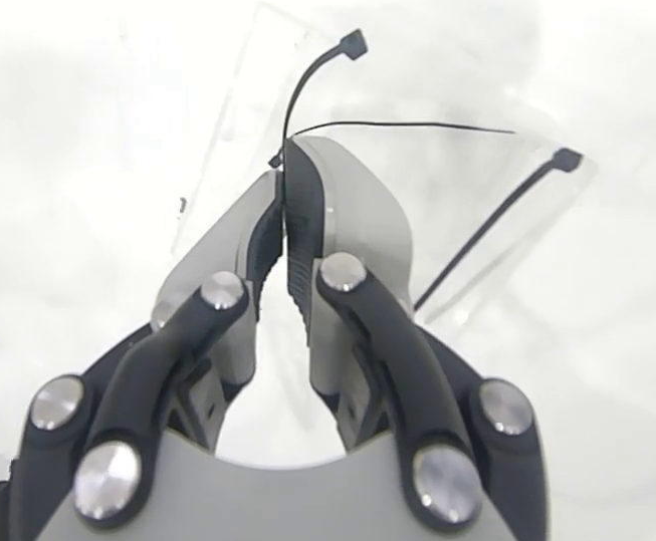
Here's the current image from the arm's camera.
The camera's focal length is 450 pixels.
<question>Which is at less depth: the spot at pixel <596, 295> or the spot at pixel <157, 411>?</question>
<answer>The spot at pixel <157, 411>.</answer>
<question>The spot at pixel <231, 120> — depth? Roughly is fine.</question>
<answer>0.17 metres.</answer>
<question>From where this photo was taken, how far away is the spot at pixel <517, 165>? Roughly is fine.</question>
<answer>0.15 metres.</answer>
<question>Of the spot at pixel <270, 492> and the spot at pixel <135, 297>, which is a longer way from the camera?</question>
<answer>The spot at pixel <135, 297>.</answer>
